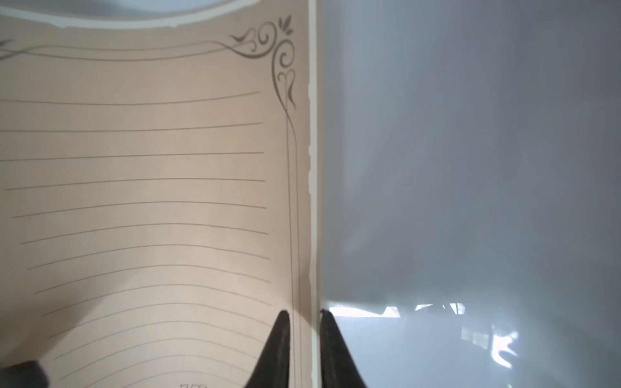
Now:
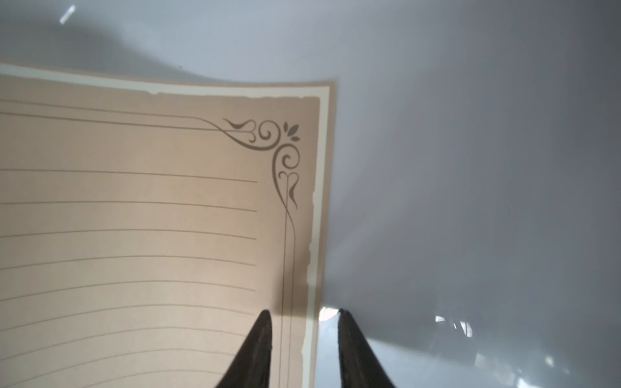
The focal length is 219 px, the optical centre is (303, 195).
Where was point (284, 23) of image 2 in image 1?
out of view
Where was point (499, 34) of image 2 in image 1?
out of view
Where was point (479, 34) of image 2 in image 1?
out of view
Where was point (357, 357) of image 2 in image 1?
on the gripper
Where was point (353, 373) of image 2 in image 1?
on the gripper
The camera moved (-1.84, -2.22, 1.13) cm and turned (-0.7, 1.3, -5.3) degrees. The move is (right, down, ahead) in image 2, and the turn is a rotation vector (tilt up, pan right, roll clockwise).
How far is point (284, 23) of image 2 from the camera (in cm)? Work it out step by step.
In image 1: out of view, so can't triangulate
Depth ~ 7.6 cm
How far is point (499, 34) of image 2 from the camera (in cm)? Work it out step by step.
In image 1: out of view, so can't triangulate
Depth ~ 6.2 cm
